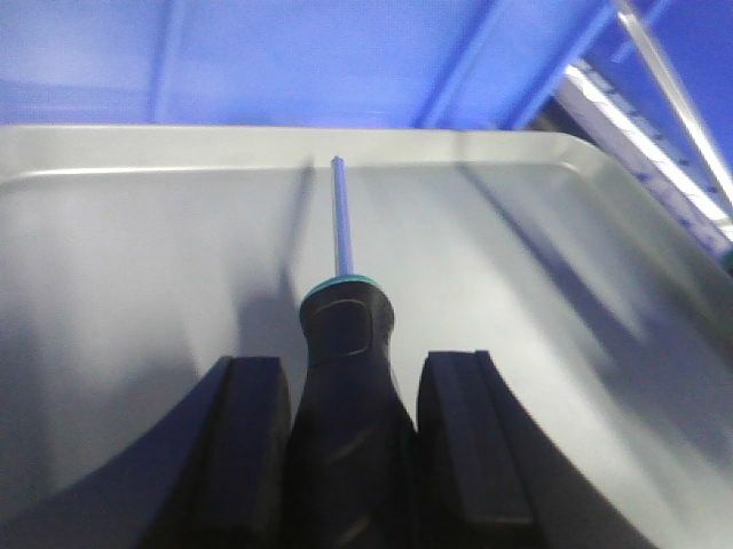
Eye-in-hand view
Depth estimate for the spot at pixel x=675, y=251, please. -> 31.9 centimetres
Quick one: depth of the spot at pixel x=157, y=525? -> 6.0 centimetres
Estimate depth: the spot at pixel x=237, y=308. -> 20.4 centimetres
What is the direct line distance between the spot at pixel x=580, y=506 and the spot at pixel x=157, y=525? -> 4.8 centimetres
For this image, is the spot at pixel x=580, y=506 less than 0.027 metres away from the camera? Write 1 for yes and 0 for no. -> 0
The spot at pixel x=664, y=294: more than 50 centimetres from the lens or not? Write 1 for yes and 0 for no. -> 0
